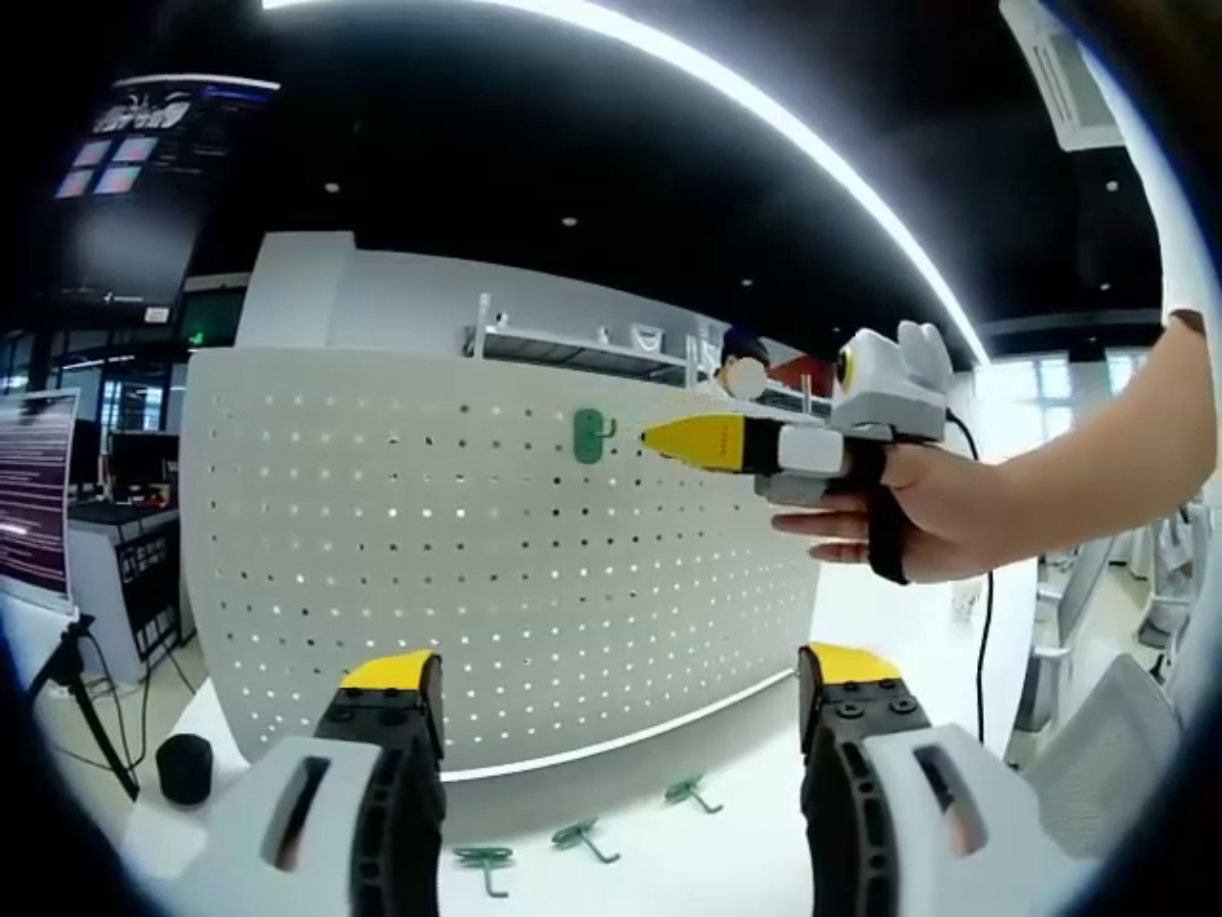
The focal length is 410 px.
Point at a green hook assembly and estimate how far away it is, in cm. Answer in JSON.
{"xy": [590, 438], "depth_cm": 33.4}
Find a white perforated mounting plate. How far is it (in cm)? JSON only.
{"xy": [495, 554], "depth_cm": 29.7}
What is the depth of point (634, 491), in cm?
35.8
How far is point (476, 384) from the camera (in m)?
0.286
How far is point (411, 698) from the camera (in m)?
0.077
